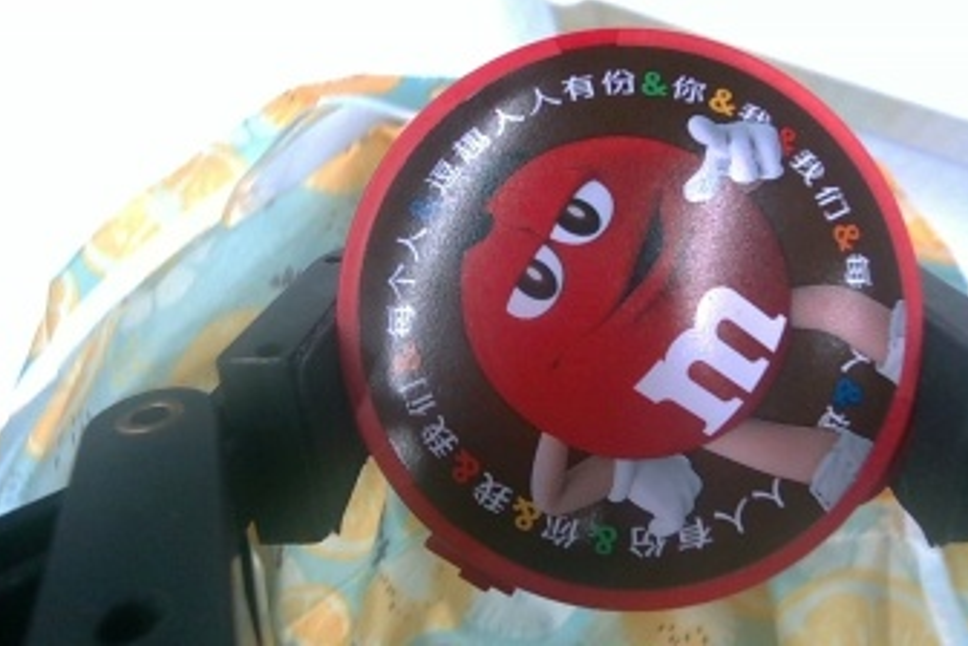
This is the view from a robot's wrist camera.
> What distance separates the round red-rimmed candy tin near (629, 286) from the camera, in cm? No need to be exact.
8 cm, roughly.
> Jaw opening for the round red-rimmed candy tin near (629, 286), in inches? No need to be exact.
It's about 3 in across.
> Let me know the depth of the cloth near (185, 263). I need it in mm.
That's 161 mm.
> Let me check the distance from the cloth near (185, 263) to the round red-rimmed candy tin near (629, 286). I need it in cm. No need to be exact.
My estimate is 13 cm.
